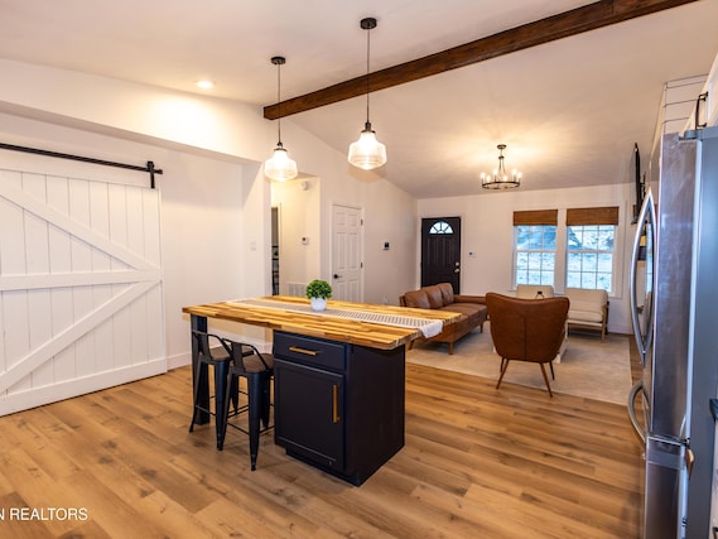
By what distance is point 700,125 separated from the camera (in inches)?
73.6

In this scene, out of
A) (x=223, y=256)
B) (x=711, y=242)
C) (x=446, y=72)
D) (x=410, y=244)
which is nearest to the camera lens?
(x=711, y=242)

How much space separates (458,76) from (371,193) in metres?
3.01

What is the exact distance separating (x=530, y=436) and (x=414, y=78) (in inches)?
122

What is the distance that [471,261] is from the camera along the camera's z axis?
7520 mm

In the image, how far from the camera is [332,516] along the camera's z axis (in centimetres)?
195

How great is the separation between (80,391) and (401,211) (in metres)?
5.59

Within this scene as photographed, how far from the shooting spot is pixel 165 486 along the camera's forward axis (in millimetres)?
2230

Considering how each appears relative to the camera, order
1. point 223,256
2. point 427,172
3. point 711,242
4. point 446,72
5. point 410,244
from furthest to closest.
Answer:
point 410,244, point 427,172, point 223,256, point 446,72, point 711,242

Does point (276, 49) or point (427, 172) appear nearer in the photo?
point (276, 49)

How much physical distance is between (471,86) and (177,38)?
2655 mm

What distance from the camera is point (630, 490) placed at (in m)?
2.09

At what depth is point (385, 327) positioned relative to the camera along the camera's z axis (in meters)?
2.17

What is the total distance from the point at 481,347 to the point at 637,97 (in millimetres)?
3293

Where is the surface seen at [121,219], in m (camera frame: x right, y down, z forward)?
(-2.28, -0.49, 3.83)

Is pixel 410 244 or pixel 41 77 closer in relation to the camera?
pixel 41 77

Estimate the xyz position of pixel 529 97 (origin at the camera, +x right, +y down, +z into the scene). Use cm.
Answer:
(177, -178, 391)

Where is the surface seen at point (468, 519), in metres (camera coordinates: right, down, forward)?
(0.56, 1.26, 1.91)

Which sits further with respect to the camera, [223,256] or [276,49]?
[223,256]

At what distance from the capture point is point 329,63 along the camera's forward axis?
3370 millimetres

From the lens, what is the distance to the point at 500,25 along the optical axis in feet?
9.29

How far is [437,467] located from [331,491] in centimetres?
67

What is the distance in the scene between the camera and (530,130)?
4628 millimetres
